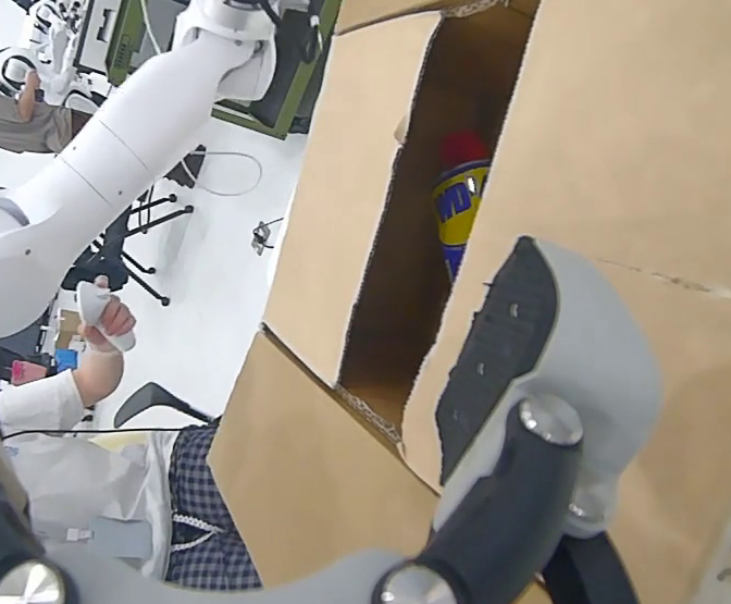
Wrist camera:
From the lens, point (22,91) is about 223.0 cm away.
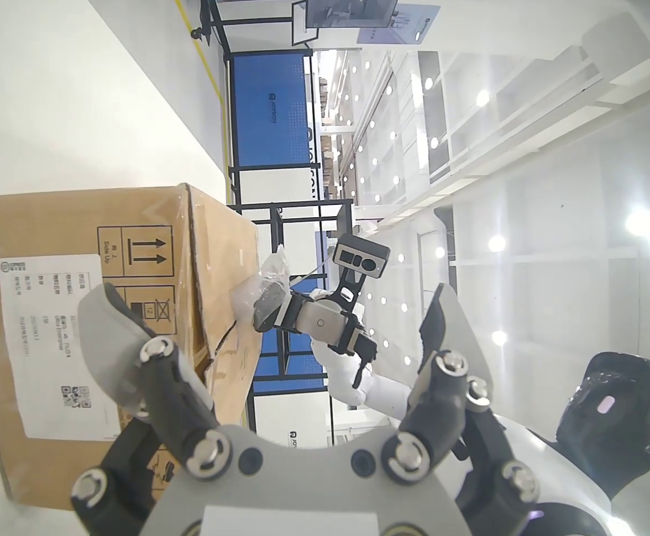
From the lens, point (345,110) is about 578.4 cm away.
